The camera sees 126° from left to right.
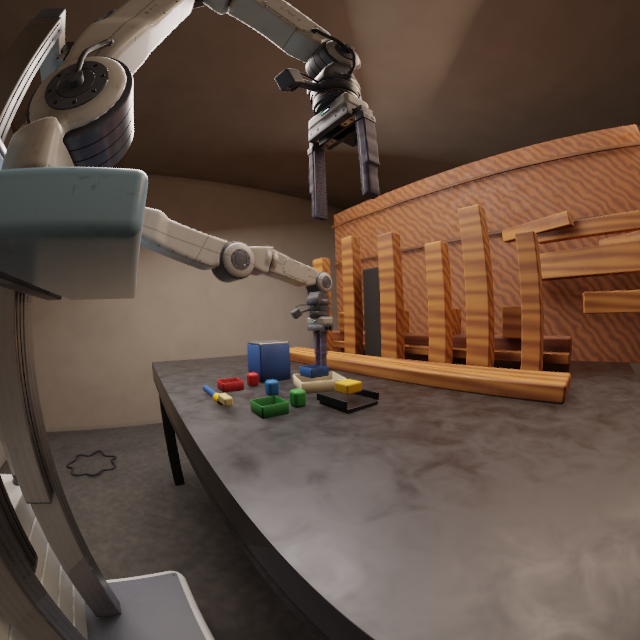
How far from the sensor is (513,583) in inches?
5.10

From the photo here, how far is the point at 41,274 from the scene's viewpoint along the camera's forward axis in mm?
212

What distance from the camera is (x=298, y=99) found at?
1.579 m

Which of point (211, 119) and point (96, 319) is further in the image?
point (96, 319)

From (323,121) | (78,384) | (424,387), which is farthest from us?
(78,384)

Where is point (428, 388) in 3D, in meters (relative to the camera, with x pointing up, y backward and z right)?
(-0.205, -0.815, 0.324)

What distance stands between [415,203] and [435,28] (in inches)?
46.65

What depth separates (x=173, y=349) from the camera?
2.526 meters

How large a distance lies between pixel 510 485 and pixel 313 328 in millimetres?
692

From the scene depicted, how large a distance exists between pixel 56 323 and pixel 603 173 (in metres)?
3.945

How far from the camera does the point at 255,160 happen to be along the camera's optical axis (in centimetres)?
239.6

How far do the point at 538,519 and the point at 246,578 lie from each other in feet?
3.539

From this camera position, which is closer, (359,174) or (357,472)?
(357,472)

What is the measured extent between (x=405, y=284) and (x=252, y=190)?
210.5 cm

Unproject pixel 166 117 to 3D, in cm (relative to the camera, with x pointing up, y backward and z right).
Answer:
(146.2, -154.7, -110.9)

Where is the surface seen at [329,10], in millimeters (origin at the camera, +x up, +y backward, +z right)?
(1488, -833, 46)

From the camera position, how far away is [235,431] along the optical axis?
21.03 inches

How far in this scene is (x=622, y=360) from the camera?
2.740 feet

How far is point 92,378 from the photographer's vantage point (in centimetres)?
203.7

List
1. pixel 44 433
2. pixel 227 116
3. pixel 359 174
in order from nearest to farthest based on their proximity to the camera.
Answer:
pixel 44 433 → pixel 227 116 → pixel 359 174

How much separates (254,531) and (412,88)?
2200 mm

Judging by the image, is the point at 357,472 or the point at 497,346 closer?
the point at 357,472

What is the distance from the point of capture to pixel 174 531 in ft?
3.236
